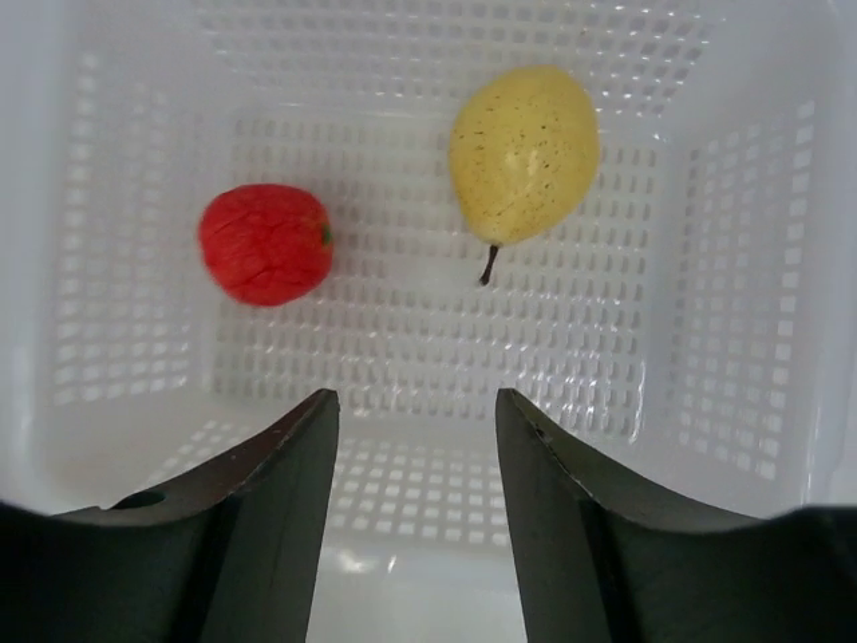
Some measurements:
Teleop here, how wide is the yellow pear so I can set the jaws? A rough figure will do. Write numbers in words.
eight centimetres
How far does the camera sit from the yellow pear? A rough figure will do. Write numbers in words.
twenty-four centimetres
